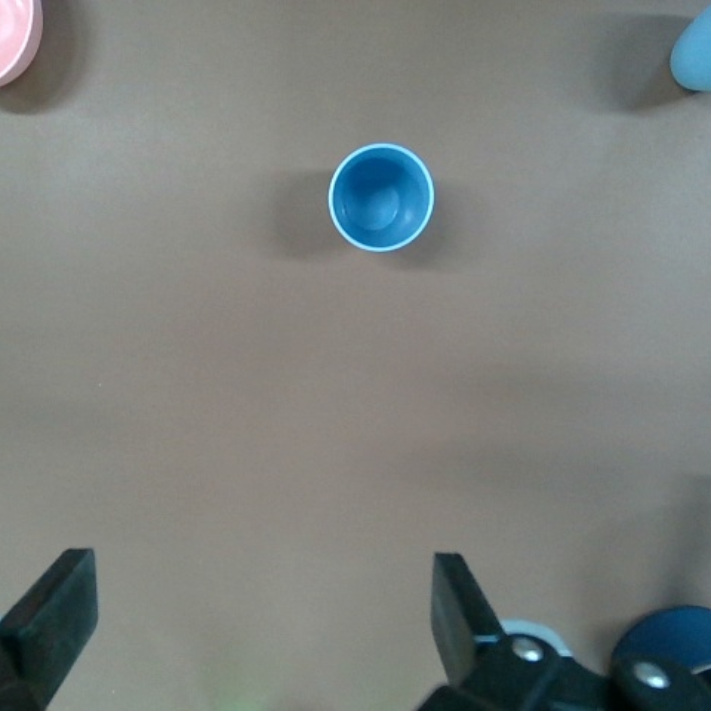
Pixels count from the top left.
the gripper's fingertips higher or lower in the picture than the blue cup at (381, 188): lower
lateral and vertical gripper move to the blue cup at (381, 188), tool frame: 3.2 inches to the right; 6.8 inches up
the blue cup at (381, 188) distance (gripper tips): 16.9 inches
